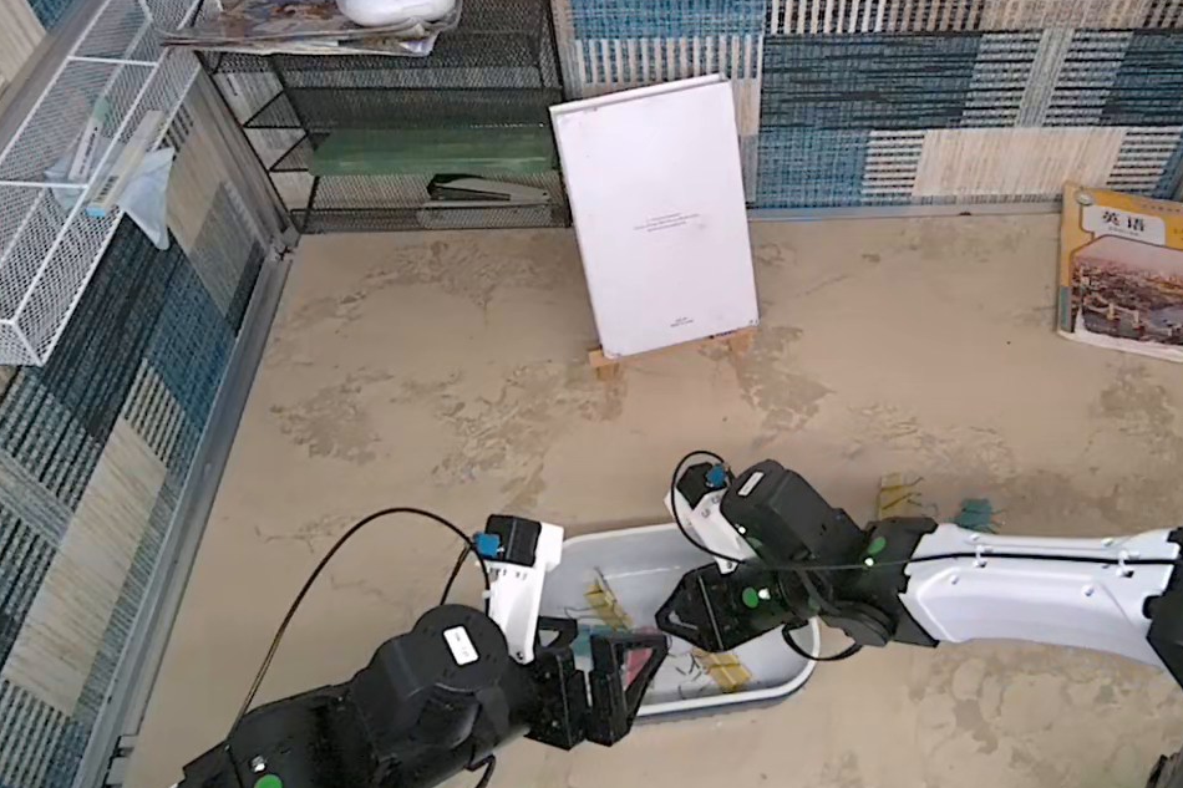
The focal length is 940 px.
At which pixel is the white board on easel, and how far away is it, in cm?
(665, 239), 95.9 cm
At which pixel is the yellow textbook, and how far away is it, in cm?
(1138, 273), 114.8 cm
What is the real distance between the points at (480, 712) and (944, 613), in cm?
29.0
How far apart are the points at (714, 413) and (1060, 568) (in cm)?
53.4
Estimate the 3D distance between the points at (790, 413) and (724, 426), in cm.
7.4
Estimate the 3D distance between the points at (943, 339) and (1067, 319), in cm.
15.1
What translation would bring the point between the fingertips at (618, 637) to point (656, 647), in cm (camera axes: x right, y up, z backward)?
3.1, 0.8, 4.4
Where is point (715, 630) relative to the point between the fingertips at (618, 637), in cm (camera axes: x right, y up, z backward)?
7.4, -0.4, -2.7
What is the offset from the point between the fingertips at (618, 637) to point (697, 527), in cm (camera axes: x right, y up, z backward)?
6.0, 6.4, -8.3
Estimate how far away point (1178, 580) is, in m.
0.495
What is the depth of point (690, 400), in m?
1.053
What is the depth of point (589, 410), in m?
1.045
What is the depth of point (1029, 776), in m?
0.811
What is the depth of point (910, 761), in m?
0.823
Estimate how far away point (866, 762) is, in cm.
82.2
